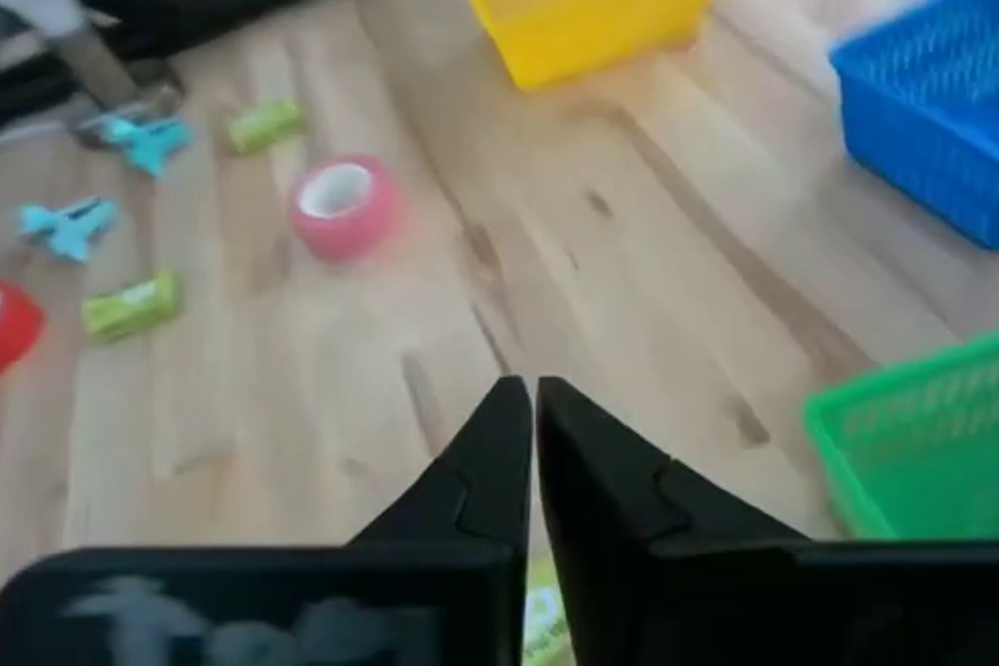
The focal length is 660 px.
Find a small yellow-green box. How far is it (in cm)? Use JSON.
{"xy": [135, 307], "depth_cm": 37.2}
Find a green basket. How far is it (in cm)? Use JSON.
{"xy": [941, 434], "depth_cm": 22.9}
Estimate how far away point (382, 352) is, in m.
0.327
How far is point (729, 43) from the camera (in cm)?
40.8
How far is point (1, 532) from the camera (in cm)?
31.3
